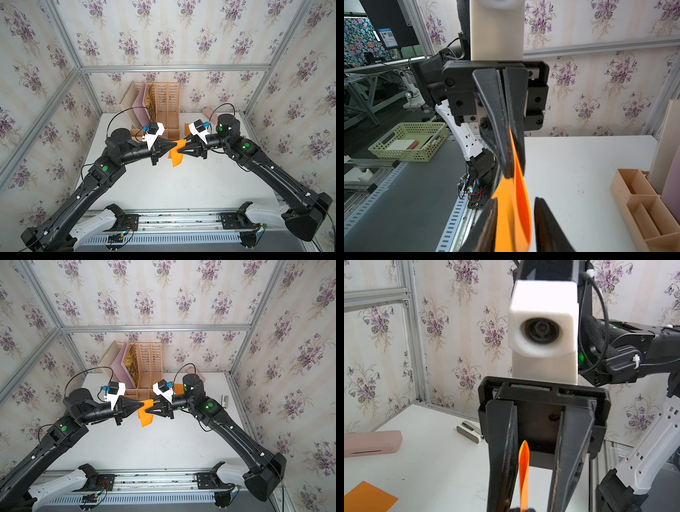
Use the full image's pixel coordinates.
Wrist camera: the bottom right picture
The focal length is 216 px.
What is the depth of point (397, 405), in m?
0.847
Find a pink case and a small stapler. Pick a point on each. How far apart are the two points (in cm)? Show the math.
Pink case: at (368, 442), depth ≈ 63.9 cm
Small stapler: at (469, 432), depth ≈ 73.5 cm
Offset in the image plane ≈ 27.7 cm
Depth offset = 73.5 - 63.9 = 9.6 cm
Straight-line distance = √(offset in the image plane² + depth offset²) = √(27.7² + 9.6²) = 29.3 cm
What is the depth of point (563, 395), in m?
0.158
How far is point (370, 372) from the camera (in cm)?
70.9
